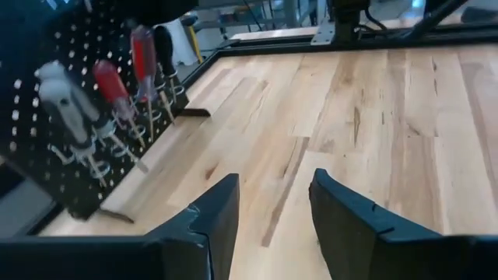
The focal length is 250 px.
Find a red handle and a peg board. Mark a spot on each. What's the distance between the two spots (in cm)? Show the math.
Red handle: at (113, 89), depth ≈ 30.8 cm
Peg board: at (75, 36), depth ≈ 33.6 cm
Offset across the image ≈ 10.4 cm
Depth offset = 33.6 − 30.8 = 2.8 cm
Total distance = √(offset across the image² + depth offset²) = √(10.4² + 2.8²) = 10.8 cm
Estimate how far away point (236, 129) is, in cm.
48.0
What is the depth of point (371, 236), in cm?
6.1
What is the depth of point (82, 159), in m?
0.343
